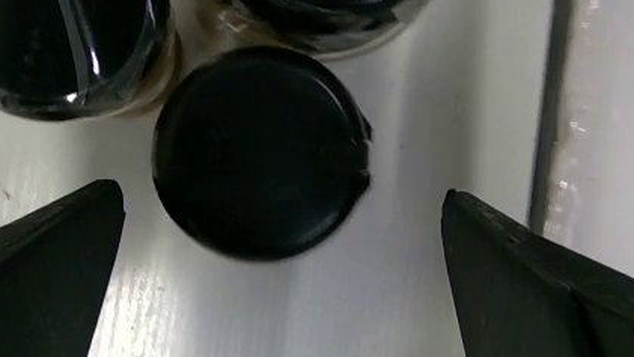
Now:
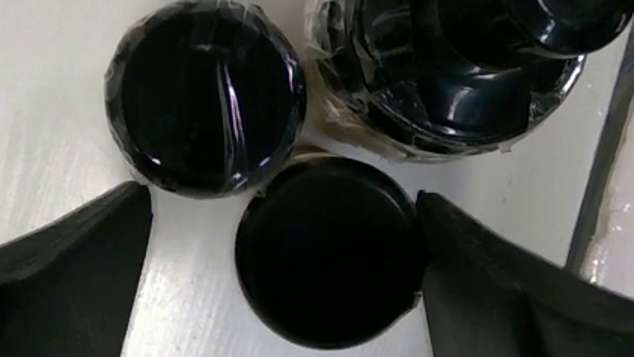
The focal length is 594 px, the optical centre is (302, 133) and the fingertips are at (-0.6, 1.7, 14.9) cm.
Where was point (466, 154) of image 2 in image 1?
[362, 31]
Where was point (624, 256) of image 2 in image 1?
[593, 159]
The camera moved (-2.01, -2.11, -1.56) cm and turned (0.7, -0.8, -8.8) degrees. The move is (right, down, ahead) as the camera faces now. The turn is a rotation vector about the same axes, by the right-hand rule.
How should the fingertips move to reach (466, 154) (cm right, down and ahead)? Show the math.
Same point in image 1: (362, 31)
Lens distortion: small
With the camera's turn undone = (362, 31) rotated by (-0.7, 0.8, 8.8) degrees = (385, 49)
Disparity in y = 49 - 154 = -105 px
Pixels from centre = 49 - 133 = -84 px
Depth = (focal length * move down - pixels from centre * move ahead) / disparity = (594 * (-2.11) - (-84) * (-1.56)) / (-105) = (-1253.34 - 131.04) / (-105) = -1384.38 / (-105) = 13.2 cm
Right of the camera = (x - centre x) * depth / focal length = (466 - 302) * 13.2 / 594 = 3.6 cm
Down from the camera = (y - centre y) * depth / focal length = (154 - 133) * 13.2 / 594 = 0.5 cm
From the fingertips = (right, down, depth) - fingertips = (3.6, 0.5, 13.2) - (-0.6, 1.7, 14.9) = (4.2, -1.2, -1.7) cm
Between the fingers? no
